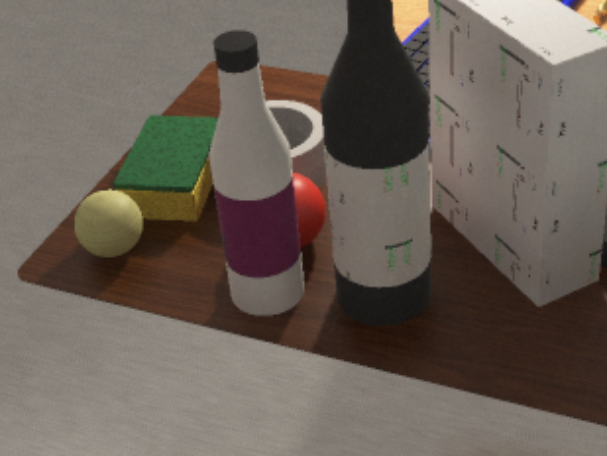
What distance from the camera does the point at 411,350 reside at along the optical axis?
84.7cm

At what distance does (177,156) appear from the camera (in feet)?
3.299

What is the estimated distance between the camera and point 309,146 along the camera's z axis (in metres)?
0.984

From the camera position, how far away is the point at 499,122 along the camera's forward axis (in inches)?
32.45

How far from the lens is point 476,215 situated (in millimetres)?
911

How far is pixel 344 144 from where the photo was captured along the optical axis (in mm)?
773

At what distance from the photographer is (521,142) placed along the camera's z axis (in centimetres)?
80.6

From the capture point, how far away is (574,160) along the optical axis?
2.613ft

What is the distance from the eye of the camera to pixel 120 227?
0.929 metres
